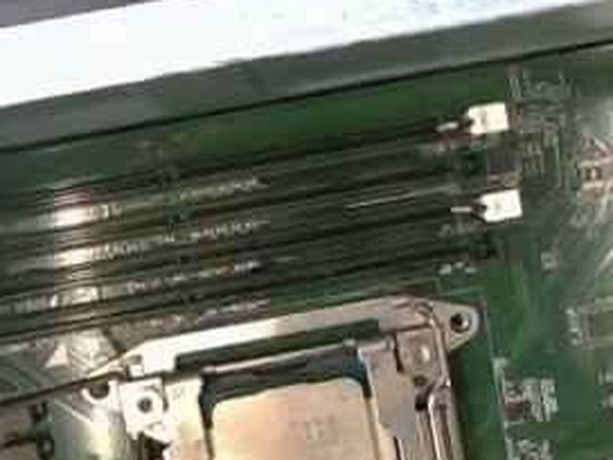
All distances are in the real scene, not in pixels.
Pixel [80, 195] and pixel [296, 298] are 6.1 centimeters apart.
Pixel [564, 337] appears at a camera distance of 23.1 centimeters.
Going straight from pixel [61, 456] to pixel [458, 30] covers 18.8 centimeters.
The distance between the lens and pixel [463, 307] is 22.9 centimeters.
